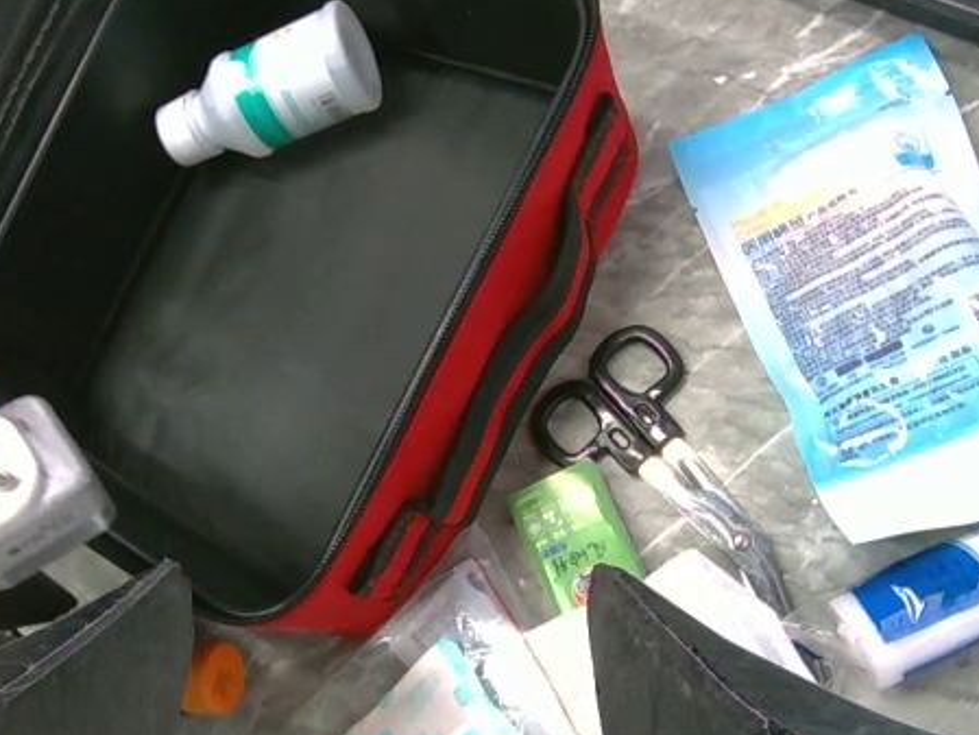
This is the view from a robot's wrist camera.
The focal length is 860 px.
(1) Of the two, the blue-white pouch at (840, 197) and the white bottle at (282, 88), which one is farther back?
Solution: white bottle
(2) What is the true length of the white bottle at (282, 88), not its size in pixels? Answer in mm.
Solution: 105
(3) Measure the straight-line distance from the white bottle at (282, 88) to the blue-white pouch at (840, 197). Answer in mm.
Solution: 228
